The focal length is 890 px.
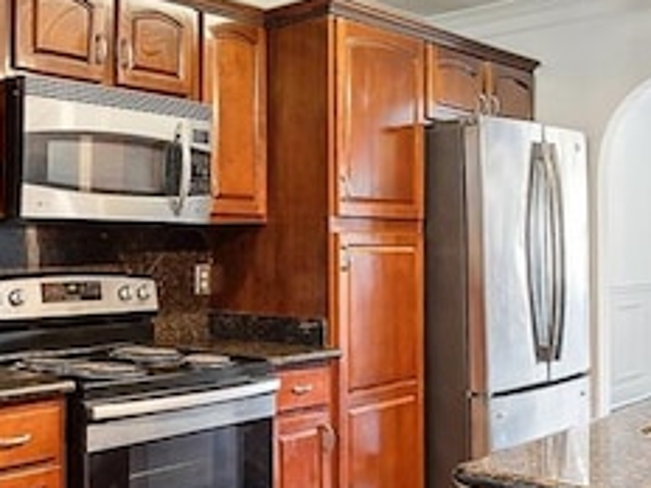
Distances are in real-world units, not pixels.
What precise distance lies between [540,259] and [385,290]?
70 centimetres

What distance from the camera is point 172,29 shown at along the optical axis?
3.01 m

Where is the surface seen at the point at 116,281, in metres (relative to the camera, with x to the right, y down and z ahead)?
(-0.75, 0.13, 3.10)

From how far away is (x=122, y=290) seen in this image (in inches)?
123

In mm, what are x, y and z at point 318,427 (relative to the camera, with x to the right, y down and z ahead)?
(-39, 640, 3169)

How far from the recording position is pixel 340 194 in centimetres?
326

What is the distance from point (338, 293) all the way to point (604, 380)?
1.79 m

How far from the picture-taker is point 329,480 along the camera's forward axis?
3230 millimetres

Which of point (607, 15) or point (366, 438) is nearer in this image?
point (366, 438)

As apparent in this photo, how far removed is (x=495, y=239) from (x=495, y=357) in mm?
451

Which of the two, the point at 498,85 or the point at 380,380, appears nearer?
the point at 380,380

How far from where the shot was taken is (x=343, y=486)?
3278 millimetres

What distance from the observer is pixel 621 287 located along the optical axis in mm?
6761

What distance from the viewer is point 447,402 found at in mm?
3621

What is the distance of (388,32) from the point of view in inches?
137

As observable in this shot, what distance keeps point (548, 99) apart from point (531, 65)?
0.18m

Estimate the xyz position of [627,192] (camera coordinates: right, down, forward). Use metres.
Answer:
(2.14, -0.39, 6.95)

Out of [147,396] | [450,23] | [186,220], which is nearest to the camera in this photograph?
[147,396]

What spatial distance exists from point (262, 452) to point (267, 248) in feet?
2.74

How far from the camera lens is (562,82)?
14.5 feet

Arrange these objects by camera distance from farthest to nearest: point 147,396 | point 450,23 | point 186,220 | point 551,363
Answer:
point 450,23 > point 551,363 > point 186,220 > point 147,396

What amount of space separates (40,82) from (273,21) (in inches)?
45.2

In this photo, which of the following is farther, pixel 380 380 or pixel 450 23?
pixel 450 23
